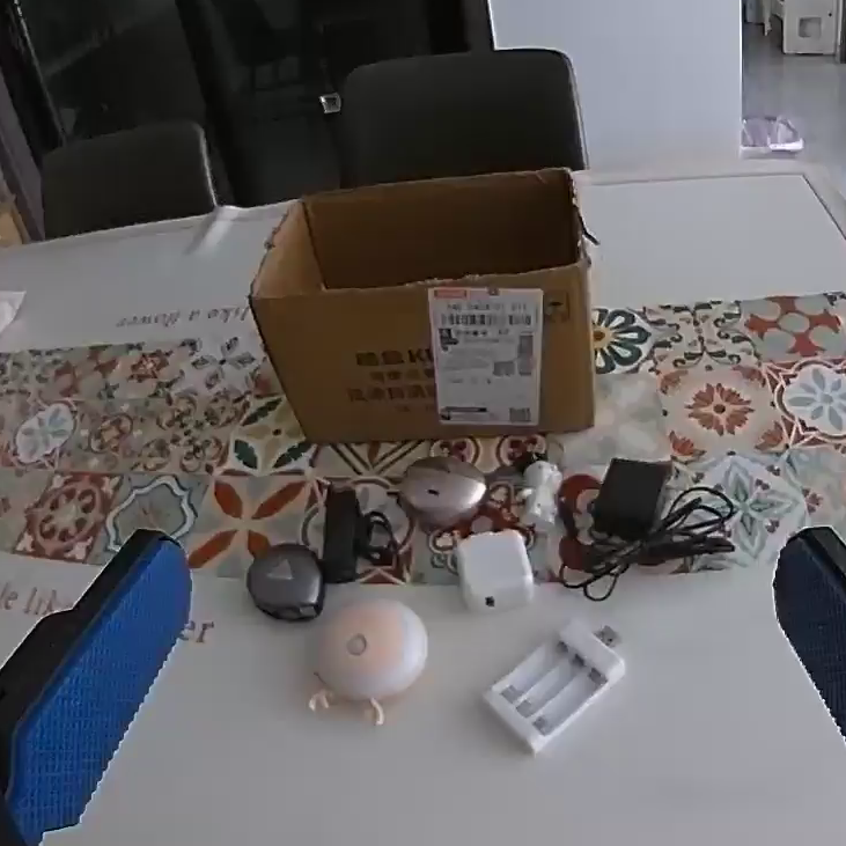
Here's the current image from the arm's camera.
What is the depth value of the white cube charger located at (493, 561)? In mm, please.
The white cube charger located at (493, 561) is at a depth of 433mm.
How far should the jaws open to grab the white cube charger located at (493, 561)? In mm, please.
For the white cube charger located at (493, 561), the width is 46mm.
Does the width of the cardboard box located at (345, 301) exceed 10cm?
Yes.
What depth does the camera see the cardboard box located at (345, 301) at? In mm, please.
The z-distance from the camera to the cardboard box located at (345, 301) is 472mm.
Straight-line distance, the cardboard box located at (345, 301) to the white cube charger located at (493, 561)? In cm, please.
The cardboard box located at (345, 301) and the white cube charger located at (493, 561) are 19.6cm apart.
